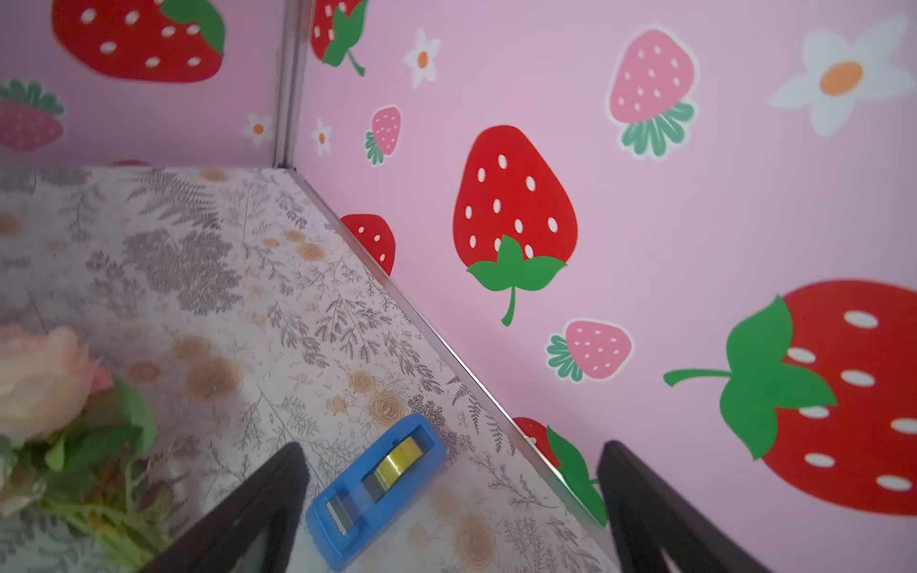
If the bouquet is tapped gently on its left side as the camera sees it, so it shifts a bit, are the leaf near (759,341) and the bouquet further apart or closer together afterwards?
=> closer together
When the wrist drifts left in the image from above the leaf, is it going away from or toward the bouquet?
=> toward
